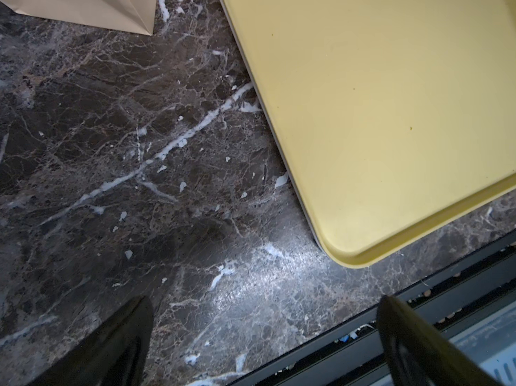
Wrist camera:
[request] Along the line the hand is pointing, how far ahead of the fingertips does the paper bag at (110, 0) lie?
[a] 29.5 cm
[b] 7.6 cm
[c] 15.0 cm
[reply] c
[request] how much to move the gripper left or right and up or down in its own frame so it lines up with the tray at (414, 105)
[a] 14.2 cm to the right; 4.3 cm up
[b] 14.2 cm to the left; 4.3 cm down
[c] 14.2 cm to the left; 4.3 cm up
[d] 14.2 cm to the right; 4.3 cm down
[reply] a
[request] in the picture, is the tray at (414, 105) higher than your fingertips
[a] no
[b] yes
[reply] b
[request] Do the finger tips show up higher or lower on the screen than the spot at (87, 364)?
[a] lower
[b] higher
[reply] b
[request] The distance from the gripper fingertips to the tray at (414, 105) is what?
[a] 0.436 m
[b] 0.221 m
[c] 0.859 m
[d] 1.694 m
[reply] b
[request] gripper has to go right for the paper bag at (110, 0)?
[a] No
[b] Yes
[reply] a
